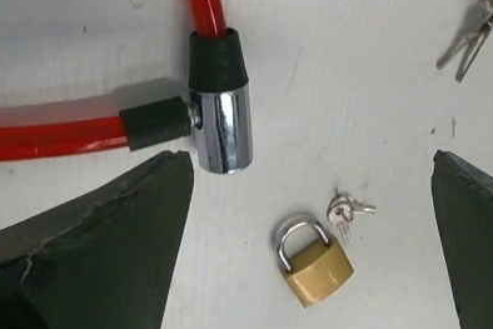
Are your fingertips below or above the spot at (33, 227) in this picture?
above
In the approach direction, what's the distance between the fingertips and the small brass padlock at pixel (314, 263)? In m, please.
0.024
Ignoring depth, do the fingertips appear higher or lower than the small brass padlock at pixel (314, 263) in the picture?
higher
